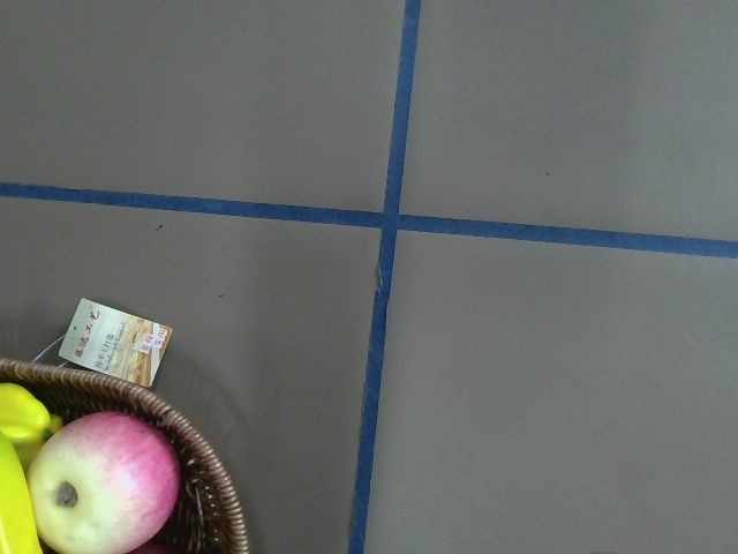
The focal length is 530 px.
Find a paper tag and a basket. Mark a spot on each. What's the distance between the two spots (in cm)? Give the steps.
Paper tag: pixel (111, 341), depth ≈ 36.1 cm
Basket: pixel (205, 524), depth ≈ 34.4 cm
Offset in the image plane ≈ 13.5 cm
Depth offset = 36.1 - 34.4 = 1.7 cm
Straight-line distance = sqrt(offset in the image plane^2 + depth offset^2) = sqrt(13.5^2 + 1.7^2) = 13.6 cm
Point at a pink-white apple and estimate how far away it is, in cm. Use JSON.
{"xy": [104, 478], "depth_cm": 28.6}
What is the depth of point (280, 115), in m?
0.36
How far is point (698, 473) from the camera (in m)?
0.32
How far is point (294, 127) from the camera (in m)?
0.36
